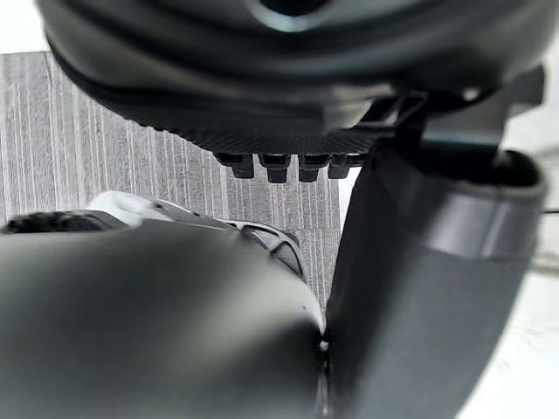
In this image, the depth of the spot at (270, 51) is roughly 4.1 cm.
A string stretched from the spot at (45, 302) to the spot at (382, 17) would measure 7.4 cm.
In this photo, of the spot at (291, 20) and the spot at (163, 277), the more distant one is the spot at (163, 277).
